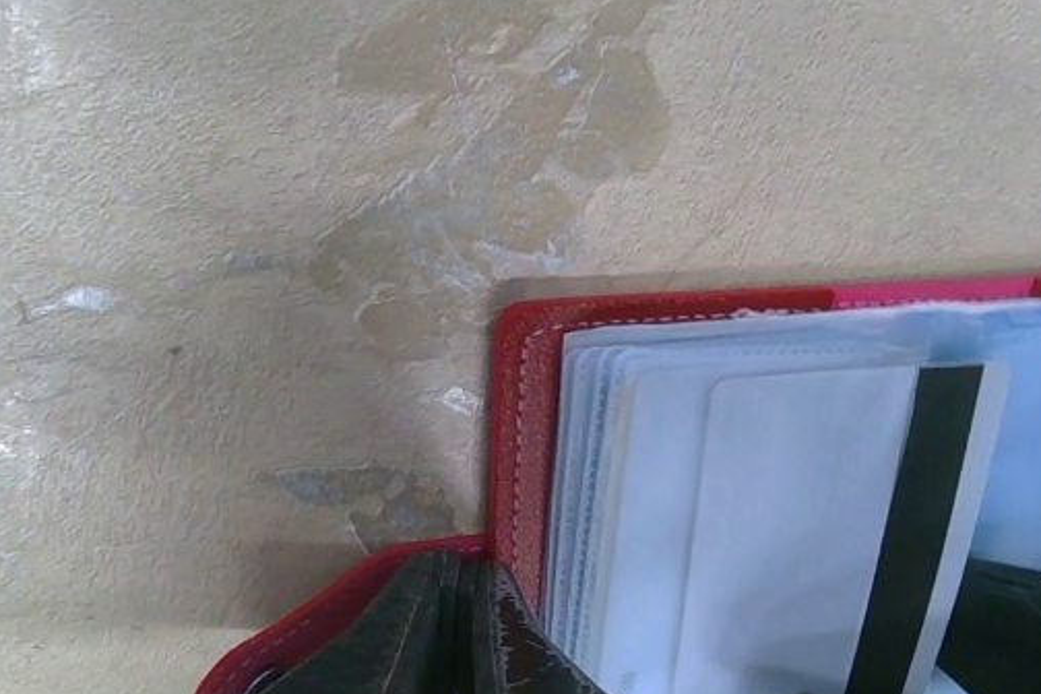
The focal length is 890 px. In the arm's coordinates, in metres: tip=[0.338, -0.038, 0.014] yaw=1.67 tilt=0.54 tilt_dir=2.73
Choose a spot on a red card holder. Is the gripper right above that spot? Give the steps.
Red card holder: at (540, 323)
Where the gripper would land: (452, 560)
Offset right in the image: about 0.013 m
Offset up in the image: about 0.042 m
Image right, in the arm's axes = (cos(yaw), sin(yaw)) = (cos(1.67), sin(1.67)) = (-0.099, 0.995)
Image up, in the arm's axes = (-sin(yaw), cos(yaw)) = (-0.995, -0.099)
Move = offset right * image right + offset up * image up = 0.013 * (-0.099, 0.995) + 0.042 * (-0.995, -0.099) = (-0.043, 0.009) m
New position = tip + move = (0.338, -0.038) + (-0.043, 0.009) = (0.295, -0.029) m
Distance to move = sqrt((-0.043)^2 + 0.009^2) = 0.044 m
Lined up (within 0.02 m)? 0.044 >= 0.02, so no
